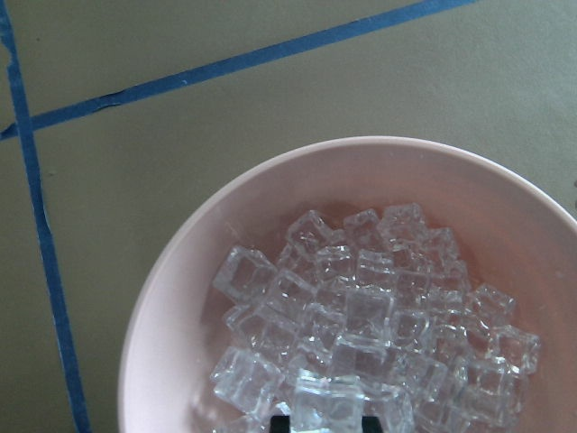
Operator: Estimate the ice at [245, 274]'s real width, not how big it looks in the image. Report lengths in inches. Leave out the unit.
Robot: 1.0
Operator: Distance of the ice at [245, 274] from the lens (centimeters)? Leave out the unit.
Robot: 22.0
